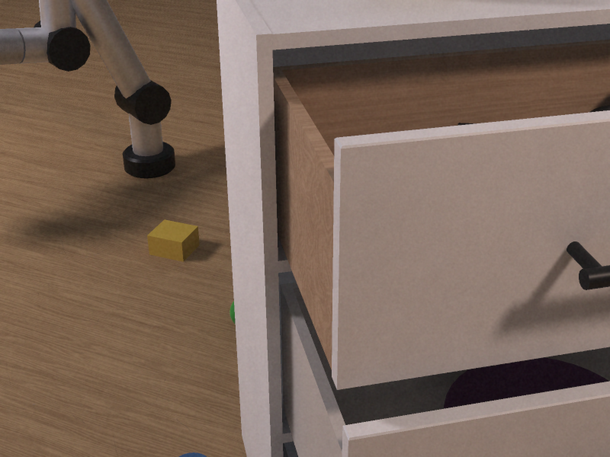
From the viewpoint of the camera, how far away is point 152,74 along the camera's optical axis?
75.36 inches

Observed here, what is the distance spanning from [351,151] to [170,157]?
109.3 cm

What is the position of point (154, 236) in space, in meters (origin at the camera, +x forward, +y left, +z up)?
(1.226, 0.216, -0.011)

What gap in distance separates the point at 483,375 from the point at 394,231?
12.41 inches

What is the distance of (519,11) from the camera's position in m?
0.558

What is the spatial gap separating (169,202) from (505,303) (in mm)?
971

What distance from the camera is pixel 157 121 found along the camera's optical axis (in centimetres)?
142.4

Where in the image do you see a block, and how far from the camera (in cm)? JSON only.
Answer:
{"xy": [173, 240], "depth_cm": 121.6}

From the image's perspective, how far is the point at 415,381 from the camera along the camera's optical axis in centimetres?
71.5

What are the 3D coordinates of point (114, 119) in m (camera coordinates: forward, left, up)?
(1.689, 0.376, 0.216)

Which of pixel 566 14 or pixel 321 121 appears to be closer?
pixel 566 14

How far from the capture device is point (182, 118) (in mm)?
1690

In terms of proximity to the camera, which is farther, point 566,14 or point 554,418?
point 566,14

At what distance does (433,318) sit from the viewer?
18.40 inches

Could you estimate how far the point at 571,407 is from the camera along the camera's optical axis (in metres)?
0.490

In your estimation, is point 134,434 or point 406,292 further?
point 134,434

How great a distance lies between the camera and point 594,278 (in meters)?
0.433

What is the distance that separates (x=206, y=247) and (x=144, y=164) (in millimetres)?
259
